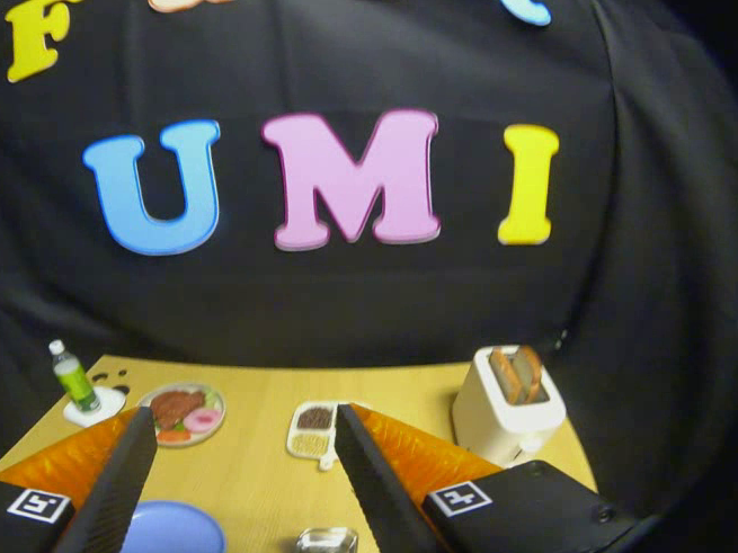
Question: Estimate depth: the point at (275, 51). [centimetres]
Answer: 57.8

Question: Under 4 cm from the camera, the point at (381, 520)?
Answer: No.

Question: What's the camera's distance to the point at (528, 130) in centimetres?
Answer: 71.8

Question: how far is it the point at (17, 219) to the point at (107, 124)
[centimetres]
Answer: 41.6

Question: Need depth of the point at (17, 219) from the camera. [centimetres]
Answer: 62.2

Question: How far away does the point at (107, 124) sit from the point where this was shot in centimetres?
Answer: 58.2

